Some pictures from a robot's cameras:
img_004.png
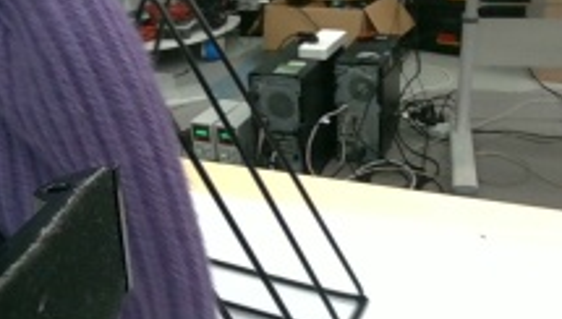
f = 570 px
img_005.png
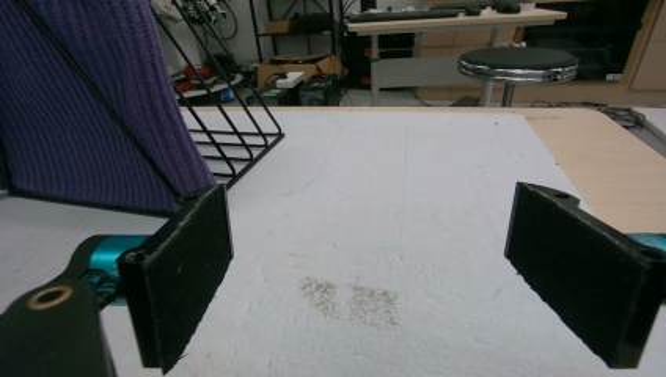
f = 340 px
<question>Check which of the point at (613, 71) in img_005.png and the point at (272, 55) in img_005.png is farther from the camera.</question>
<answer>The point at (272, 55) in img_005.png.</answer>
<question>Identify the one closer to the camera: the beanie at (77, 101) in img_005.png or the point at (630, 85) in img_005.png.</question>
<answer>The beanie at (77, 101) in img_005.png.</answer>
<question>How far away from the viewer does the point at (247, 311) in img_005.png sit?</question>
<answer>Approximately 17 centimetres.</answer>
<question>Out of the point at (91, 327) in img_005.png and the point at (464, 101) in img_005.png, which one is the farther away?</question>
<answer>The point at (464, 101) in img_005.png.</answer>
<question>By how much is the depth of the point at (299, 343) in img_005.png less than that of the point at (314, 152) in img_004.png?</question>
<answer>156 centimetres.</answer>
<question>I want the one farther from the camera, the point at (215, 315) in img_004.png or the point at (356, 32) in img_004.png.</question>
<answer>The point at (356, 32) in img_004.png.</answer>
